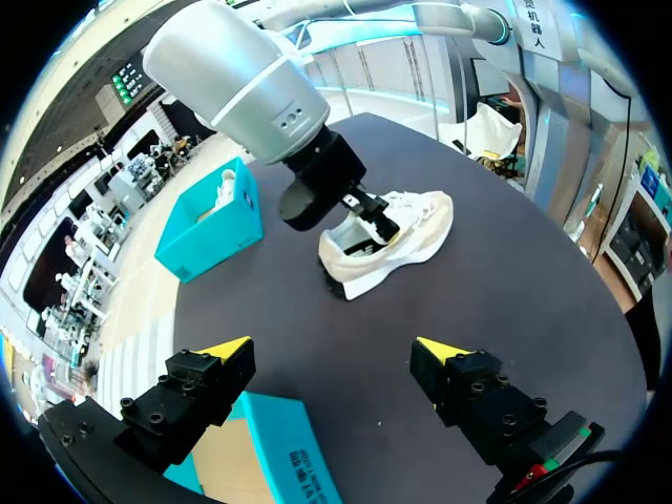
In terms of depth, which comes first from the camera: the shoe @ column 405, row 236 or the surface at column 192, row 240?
The closer one is the shoe @ column 405, row 236.

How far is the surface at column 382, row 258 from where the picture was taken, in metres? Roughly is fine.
Looks like 0.34 m.

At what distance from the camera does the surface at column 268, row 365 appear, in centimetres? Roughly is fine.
35 cm from the camera.

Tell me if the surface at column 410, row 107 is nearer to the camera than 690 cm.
yes

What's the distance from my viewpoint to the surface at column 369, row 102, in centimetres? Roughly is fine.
Around 365 cm.

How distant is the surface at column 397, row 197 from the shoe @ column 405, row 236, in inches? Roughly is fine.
Estimated: 3 in.

